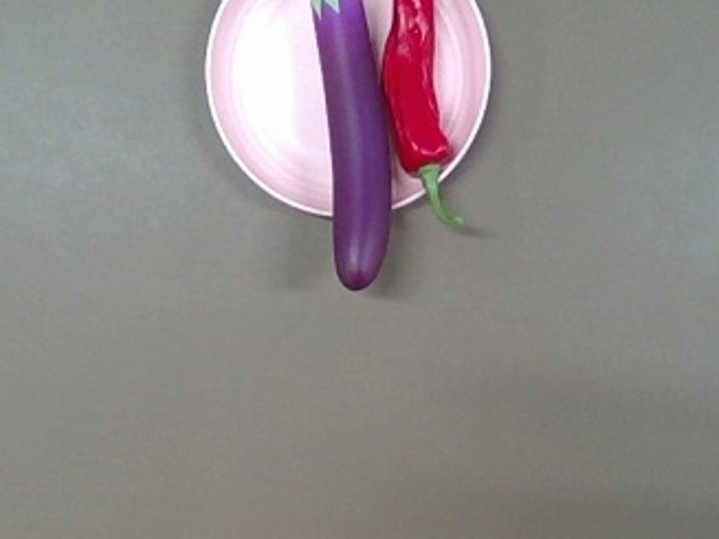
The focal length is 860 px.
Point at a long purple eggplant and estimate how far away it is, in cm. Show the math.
Location: (357, 130)
Opposite edges: (326, 101), (381, 96)
Span in pixels = √((381 − 326)² + (101 − 96)²) = 55 px
Actual span ≈ 3.7 cm
Distance from the camera = focal length × actual span ÷ span in pixels = 860 × 3.7 ÷ 55 = 57.9 cm
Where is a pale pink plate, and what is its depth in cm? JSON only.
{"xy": [260, 60], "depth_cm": 61.0}
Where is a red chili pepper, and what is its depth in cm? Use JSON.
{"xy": [407, 71], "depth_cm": 57.1}
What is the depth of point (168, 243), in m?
0.639
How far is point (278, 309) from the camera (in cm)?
64.5
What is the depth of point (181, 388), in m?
0.656
